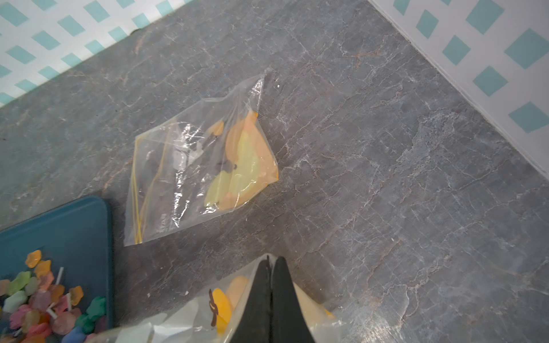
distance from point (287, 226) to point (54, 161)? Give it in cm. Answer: around 43.2cm
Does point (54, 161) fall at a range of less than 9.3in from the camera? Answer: no
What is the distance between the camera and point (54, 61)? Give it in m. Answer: around 0.437m
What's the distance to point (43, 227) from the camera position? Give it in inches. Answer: around 11.9in
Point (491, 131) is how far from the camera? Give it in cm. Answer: around 23.1cm
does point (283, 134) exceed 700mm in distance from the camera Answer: no
